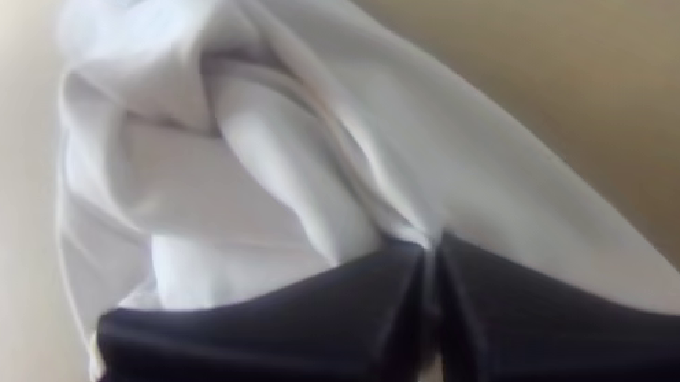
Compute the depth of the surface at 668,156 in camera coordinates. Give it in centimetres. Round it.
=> ~19 centimetres
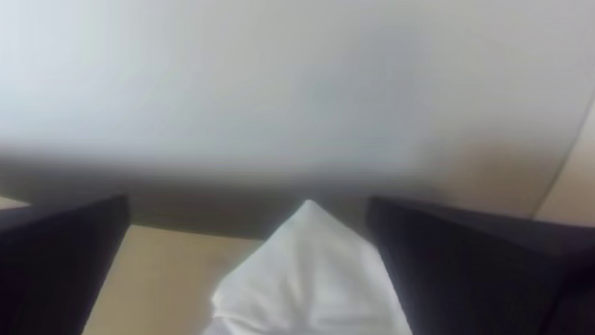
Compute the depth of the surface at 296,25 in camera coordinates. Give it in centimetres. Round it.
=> ~48 centimetres
